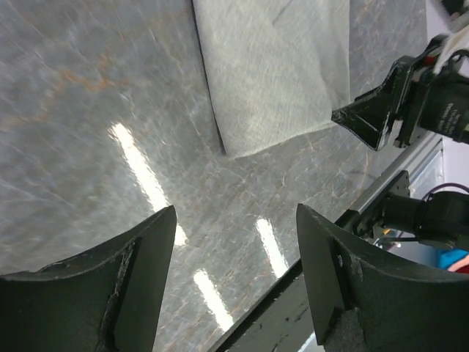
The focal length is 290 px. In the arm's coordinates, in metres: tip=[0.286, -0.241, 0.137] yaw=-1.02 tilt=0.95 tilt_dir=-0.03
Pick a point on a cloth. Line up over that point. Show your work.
Cloth: at (275, 54)
Going straight down, the gripper lands at: (146, 183)
Offset right in the image ≈ 0.154 m
Offset up in the image ≈ 0.133 m
Image right, in the arm's axes = (cos(yaw), sin(yaw)) = (cos(-1.02), sin(-1.02)) = (0.523, -0.852)
Image up, in the arm's axes = (-sin(yaw), cos(yaw)) = (0.852, 0.523)
Move = offset right × image right + offset up × image up = 0.154 × (0.523, -0.852) + 0.133 × (0.852, 0.523) = (0.194, -0.062) m
Target = tip + move = (0.286, -0.241) + (0.194, -0.062) = (0.480, -0.303) m
Distance to move = √(0.194² + (-0.062)²) = 0.204 m
Lined up before moving (within 0.02 m)? 0.204 ≥ 0.02, so no
